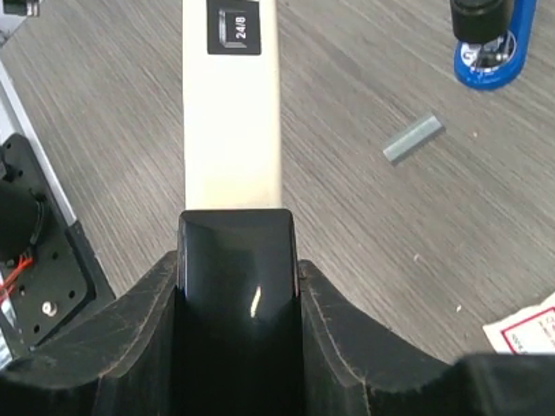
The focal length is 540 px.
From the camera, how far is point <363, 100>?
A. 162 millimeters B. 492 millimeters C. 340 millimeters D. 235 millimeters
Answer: C
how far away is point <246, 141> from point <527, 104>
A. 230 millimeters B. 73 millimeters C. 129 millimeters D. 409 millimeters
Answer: A
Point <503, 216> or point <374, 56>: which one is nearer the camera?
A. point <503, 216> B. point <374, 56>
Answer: A
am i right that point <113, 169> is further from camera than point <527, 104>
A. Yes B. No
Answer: A
